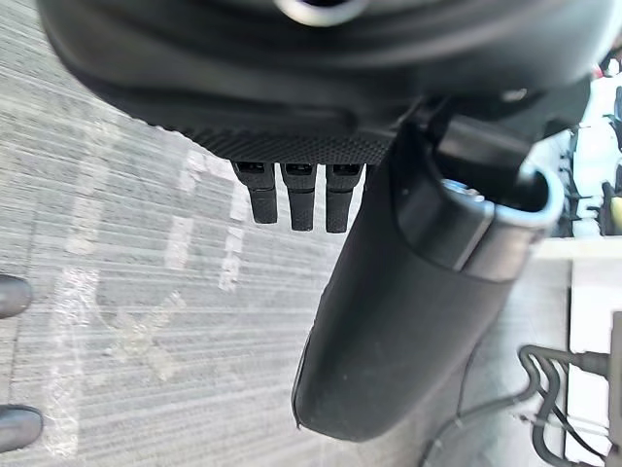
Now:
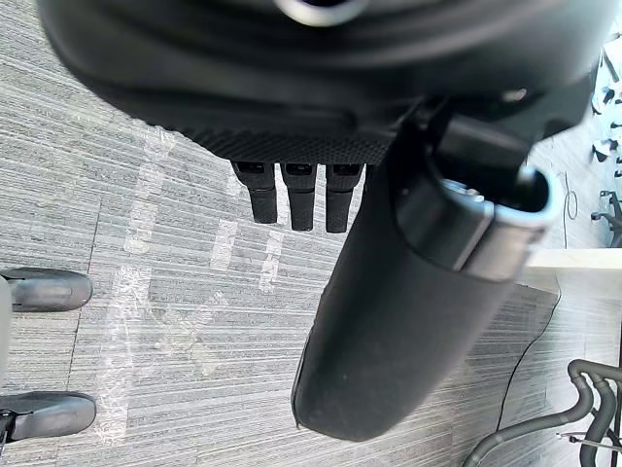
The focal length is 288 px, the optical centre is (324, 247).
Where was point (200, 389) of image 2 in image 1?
[158, 394]
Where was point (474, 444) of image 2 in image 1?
[436, 430]
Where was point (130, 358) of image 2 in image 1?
[79, 366]
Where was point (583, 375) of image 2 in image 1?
[531, 357]
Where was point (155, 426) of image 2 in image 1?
[109, 436]
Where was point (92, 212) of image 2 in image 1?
[29, 210]
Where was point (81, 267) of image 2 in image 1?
[18, 270]
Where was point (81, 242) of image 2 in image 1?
[17, 243]
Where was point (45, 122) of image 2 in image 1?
out of view
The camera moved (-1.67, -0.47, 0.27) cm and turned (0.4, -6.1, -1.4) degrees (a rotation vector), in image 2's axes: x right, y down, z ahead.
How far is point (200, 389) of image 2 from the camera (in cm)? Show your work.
Match in image 1: (158, 394)
Lens distortion: small
Corrected for the turn = (158, 394) rotated by (-0.4, 6.1, 1.4) degrees = (193, 385)
Disparity in x = 193 - 200 = -7 px, too small to triangulate
Depth by eye: about 60.8 cm
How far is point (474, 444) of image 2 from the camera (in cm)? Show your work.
Match in image 1: (436, 430)
Lens distortion: small
Corrected for the turn = (436, 430) rotated by (-0.4, 6.1, 1.4) degrees = (469, 445)
Disparity in x = 469 - 474 = -5 px, too small to triangulate
Depth by eye: about 125.0 cm
